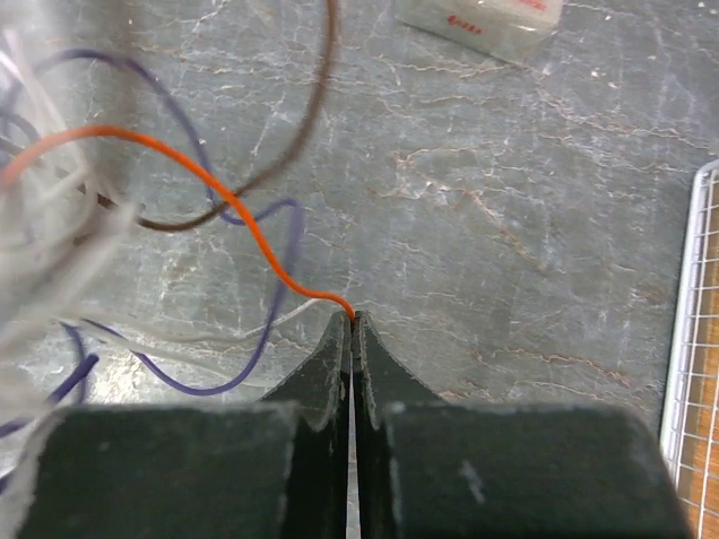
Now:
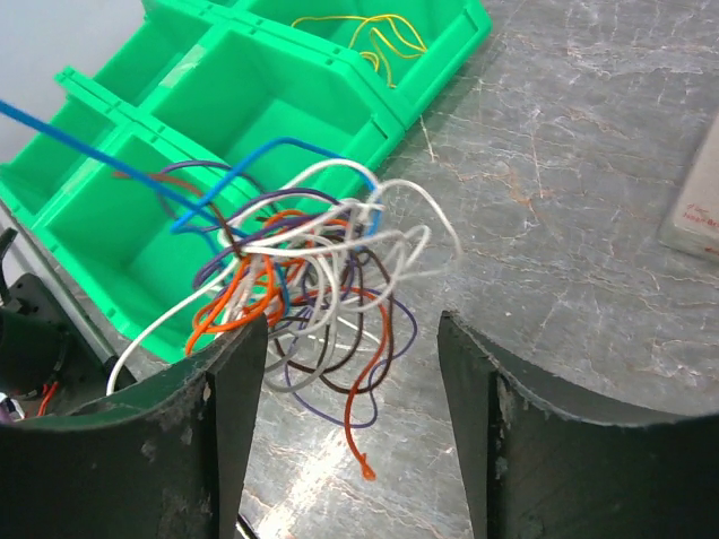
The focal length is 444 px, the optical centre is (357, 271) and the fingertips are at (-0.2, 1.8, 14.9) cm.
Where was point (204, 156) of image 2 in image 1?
out of view
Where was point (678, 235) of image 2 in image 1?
[418, 3]
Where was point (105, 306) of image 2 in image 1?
out of view
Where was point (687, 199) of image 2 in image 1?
out of view
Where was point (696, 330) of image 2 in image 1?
[444, 134]
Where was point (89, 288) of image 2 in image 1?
out of view
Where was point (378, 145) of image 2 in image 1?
out of view
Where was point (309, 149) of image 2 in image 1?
out of view
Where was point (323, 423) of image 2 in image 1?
out of view
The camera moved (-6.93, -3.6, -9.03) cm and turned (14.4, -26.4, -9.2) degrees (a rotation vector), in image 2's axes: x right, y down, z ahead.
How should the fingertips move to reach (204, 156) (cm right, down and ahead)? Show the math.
Same point in image 1: out of view, so can't triangulate
Depth ≈ 31.7 cm
Right of the camera = (x - centre x) · depth / focal length = (204 - 357) · 31.7 / 444 = -10.9 cm
Down from the camera = (y - centre y) · depth / focal length = (156 - 271) · 31.7 / 444 = -8.2 cm
Offset = (right, down, depth) - fingertips = (-10.9, -8.2, 31.7) - (-0.2, 1.8, 14.9) = (-10.7, -10.0, 16.8) cm
Between the fingers? no
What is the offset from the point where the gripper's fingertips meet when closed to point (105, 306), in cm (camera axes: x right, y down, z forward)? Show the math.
Same point in image 1: out of view, so can't triangulate
Depth ≈ 29.0 cm
Right of the camera = (x - centre x) · depth / focal length = (105 - 357) · 29.0 / 444 = -16.5 cm
Down from the camera = (y - centre y) · depth / focal length = (306 - 271) · 29.0 / 444 = 2.3 cm
Offset = (right, down, depth) - fingertips = (-16.5, 2.3, 29.0) - (-0.2, 1.8, 14.9) = (-16.3, 0.5, 14.1) cm
Between the fingers? no
